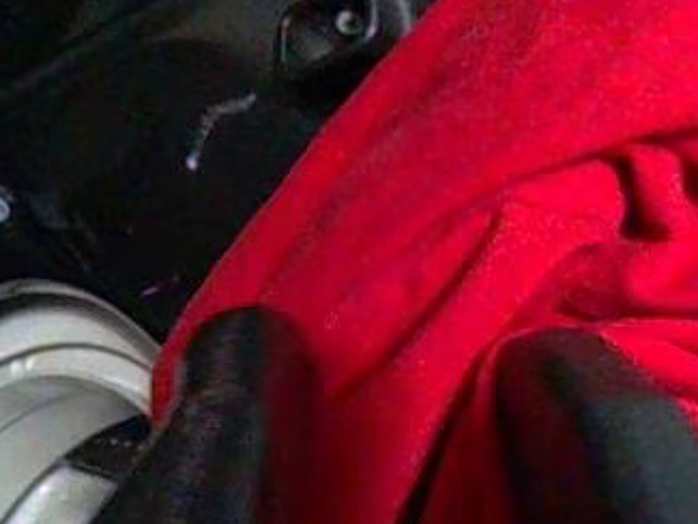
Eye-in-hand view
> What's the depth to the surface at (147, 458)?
roughly 7.2 cm
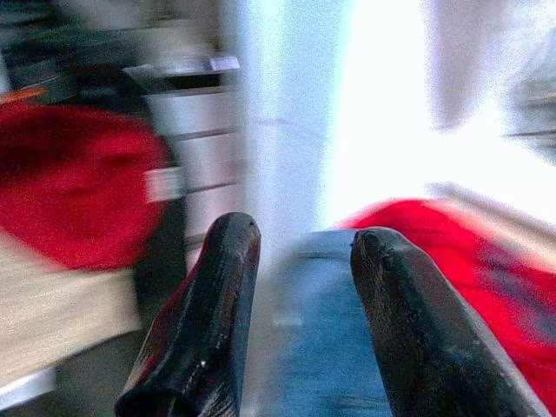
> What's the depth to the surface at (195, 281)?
roughly 6.7 cm
